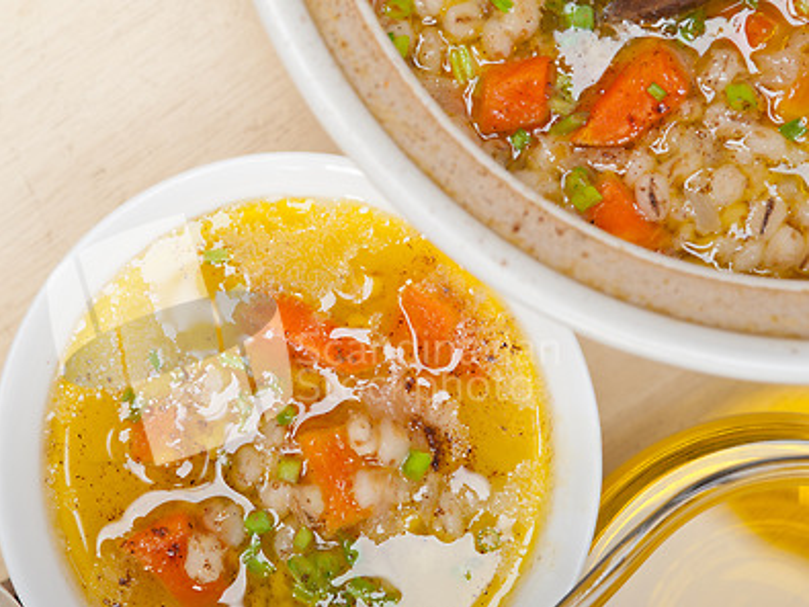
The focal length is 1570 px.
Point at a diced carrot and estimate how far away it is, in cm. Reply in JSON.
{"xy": [633, 95], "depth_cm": 28.2}
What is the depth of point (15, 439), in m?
0.314
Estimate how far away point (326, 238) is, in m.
0.321
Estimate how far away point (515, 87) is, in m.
0.281
